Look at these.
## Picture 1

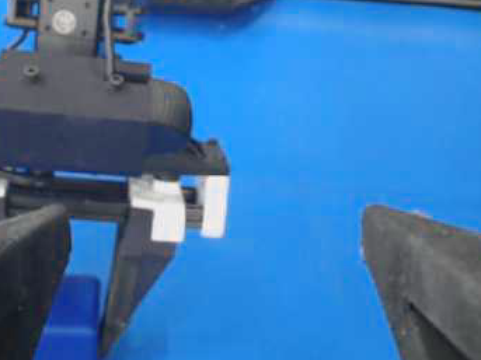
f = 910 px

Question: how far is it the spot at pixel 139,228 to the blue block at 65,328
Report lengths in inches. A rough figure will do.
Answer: Estimated: 3 inches.

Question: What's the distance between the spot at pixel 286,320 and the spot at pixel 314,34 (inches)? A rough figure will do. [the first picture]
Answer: Close to 12 inches.

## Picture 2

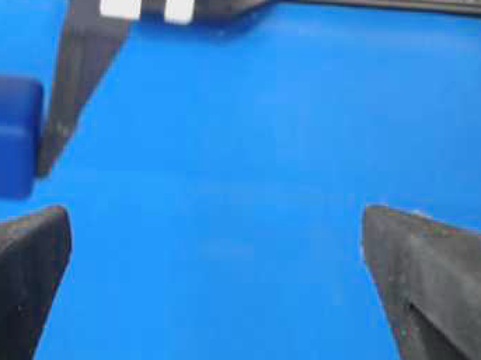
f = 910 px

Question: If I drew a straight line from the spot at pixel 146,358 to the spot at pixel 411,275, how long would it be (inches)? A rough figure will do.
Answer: 14 inches

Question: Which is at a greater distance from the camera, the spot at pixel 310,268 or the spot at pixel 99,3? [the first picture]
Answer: The spot at pixel 310,268, it's more distant.

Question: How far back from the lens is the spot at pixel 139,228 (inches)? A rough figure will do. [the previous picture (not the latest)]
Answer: 15 inches.

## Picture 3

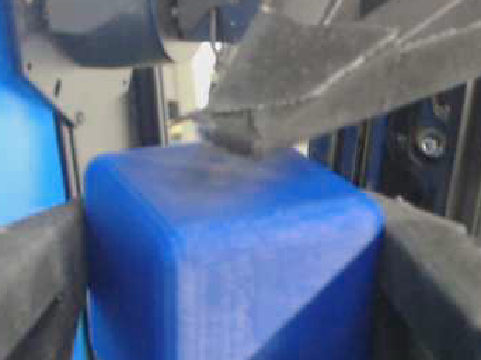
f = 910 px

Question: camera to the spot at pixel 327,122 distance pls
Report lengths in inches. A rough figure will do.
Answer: Depth: 6 inches.

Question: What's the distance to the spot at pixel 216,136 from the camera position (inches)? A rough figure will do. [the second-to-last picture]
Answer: About 25 inches.

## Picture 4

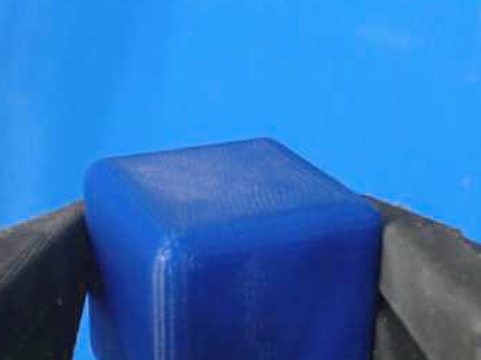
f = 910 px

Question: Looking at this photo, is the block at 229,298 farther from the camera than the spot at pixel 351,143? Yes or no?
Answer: No.

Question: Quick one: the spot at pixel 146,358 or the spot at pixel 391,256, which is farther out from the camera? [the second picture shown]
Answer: The more distant is the spot at pixel 146,358.

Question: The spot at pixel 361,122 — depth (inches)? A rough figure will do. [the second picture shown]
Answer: Depth: 26 inches.

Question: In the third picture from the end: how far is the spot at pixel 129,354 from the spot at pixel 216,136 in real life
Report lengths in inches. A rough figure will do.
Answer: My estimate is 8 inches.

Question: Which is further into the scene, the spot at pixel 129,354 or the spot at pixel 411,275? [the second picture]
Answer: the spot at pixel 129,354

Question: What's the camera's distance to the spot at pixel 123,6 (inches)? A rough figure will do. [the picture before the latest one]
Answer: Close to 22 inches.

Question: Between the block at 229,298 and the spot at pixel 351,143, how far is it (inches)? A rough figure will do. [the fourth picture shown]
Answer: Roughly 13 inches in a straight line.

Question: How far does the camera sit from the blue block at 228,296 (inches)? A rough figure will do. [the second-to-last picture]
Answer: I'd say 5 inches.

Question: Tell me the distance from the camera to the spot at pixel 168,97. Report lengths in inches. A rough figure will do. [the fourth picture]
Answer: It's about 18 inches away.

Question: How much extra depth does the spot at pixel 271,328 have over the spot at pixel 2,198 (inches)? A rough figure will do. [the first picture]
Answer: 5 inches behind.

